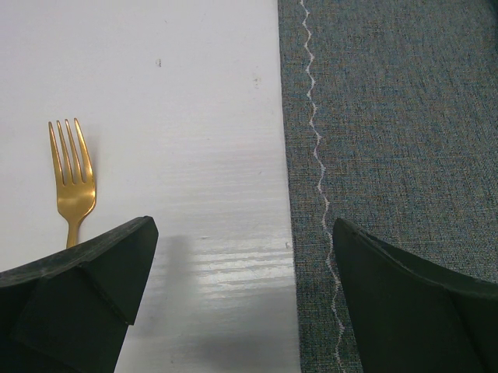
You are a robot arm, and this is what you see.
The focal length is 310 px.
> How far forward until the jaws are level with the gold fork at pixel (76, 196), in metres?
0.036 m.
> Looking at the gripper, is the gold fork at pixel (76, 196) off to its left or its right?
Looks like left.
